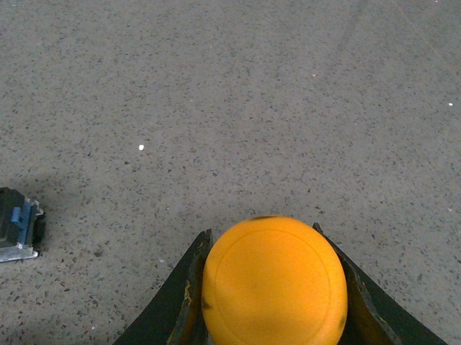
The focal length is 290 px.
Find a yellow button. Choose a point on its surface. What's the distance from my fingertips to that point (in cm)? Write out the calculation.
Where the fingertips would meet: at (255, 237), depth ≈ 10.2 cm
Yellow button: at (274, 284), depth ≈ 7.1 cm
Ahead = object depth − fingertip depth = 7.1 − 10.2 = -3.1 cm
Right of the fingertips ≈ 0.2 cm
Down from the fingertips ≈ 0.5 cm
Total distance = √(ahead² + right² + down²) = √((-3.1)² + 0.2² + 0.5²) = 3.1 cm
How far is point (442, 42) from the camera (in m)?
0.336
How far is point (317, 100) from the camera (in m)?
0.258
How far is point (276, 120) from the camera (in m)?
0.241
